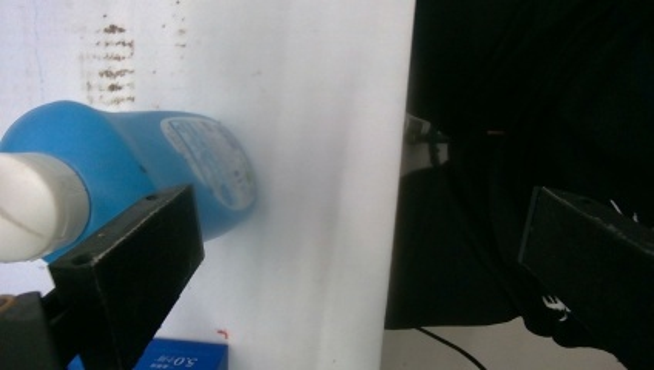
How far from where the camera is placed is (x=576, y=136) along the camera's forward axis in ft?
0.942

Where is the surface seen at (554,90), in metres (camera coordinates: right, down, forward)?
(0.211, -0.088, 0.308)

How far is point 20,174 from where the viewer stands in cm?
9.4

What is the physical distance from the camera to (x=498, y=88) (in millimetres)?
363

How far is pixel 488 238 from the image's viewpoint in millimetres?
370

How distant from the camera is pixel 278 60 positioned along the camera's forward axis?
0.270m

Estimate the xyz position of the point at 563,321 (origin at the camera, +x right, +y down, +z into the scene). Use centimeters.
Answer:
(24.1, 13.9, 33.8)

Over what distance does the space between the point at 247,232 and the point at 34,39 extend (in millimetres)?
231

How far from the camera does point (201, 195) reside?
0.570ft

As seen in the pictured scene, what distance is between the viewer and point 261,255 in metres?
0.293

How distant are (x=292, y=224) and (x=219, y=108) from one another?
0.114 meters

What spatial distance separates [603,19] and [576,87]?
0.189ft

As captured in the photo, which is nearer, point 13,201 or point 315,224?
point 13,201

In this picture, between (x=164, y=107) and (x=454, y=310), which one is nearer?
(x=164, y=107)

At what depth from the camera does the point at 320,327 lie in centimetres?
30.2

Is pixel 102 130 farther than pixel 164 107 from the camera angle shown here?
No

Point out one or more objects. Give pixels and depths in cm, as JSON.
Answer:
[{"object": "blue bottle", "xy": [155, 165], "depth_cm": 13.7}]

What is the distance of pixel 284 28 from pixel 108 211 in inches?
8.16
